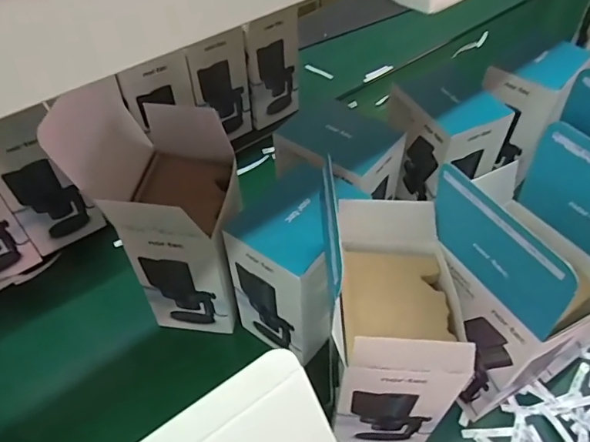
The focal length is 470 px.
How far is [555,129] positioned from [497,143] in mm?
276

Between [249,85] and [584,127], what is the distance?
0.591 m

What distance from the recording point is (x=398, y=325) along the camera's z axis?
476mm

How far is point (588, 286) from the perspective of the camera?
508 millimetres

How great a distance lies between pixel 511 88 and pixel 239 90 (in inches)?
19.01

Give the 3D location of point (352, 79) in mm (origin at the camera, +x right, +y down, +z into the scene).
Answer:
(138, -341, 1126)

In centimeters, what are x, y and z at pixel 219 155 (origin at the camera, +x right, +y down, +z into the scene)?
(-9.8, -8.5, 61.0)

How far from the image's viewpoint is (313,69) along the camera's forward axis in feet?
3.710

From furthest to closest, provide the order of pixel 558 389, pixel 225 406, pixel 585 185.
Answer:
pixel 558 389
pixel 585 185
pixel 225 406

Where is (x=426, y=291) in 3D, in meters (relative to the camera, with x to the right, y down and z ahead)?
(0.138, 0.074, 0.492)

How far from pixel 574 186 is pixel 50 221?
2.403ft

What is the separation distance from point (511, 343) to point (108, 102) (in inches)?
20.22

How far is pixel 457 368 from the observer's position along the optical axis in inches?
15.81

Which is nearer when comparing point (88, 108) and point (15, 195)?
point (88, 108)

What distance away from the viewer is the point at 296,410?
13.15 inches

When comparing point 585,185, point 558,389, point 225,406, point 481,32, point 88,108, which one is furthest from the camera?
point 481,32

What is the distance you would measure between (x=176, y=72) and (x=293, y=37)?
0.804 ft

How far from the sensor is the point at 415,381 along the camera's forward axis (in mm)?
430

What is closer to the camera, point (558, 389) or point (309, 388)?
point (309, 388)

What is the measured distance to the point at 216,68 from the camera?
842 millimetres

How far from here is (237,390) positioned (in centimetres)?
31.2

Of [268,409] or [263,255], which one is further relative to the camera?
[263,255]

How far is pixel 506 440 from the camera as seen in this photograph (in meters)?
0.603
